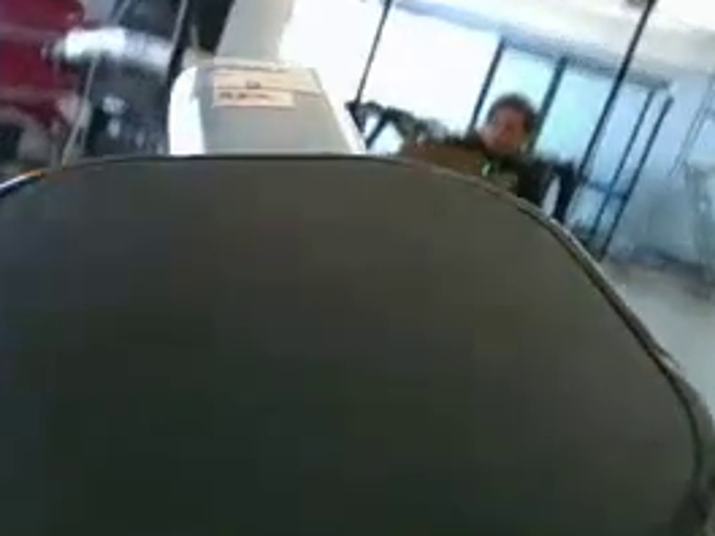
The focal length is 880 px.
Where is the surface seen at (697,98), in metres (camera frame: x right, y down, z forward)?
(1.630, -0.825, 4.831)

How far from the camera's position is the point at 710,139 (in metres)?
4.84

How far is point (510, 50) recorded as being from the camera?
4692 millimetres

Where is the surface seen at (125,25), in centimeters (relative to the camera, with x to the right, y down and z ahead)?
(-83.8, -87.9, 314.0)

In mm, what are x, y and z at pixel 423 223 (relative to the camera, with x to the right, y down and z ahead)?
(6, -4, 89)

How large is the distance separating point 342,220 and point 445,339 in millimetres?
17

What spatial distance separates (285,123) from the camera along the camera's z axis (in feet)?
0.39

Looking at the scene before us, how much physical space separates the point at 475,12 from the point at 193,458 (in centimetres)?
487.7

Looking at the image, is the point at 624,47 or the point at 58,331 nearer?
the point at 58,331

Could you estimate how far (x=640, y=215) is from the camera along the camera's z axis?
491.2 centimetres

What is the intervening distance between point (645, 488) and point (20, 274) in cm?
5.3

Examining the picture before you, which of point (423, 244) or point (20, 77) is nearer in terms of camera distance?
point (423, 244)

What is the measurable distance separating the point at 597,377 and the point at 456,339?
0.037 feet

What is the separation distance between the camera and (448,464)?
0.217ft

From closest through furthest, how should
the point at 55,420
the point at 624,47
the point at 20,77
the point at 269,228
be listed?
the point at 55,420 → the point at 269,228 → the point at 20,77 → the point at 624,47

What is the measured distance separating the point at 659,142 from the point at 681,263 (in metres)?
0.63

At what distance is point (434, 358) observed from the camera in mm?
75

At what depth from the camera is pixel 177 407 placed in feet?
0.22

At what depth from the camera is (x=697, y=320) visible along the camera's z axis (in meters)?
4.92

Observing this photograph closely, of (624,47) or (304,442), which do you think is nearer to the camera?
(304,442)

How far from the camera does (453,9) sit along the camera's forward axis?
473.9 cm

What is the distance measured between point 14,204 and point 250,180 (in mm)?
24

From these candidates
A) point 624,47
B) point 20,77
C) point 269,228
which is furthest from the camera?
point 624,47
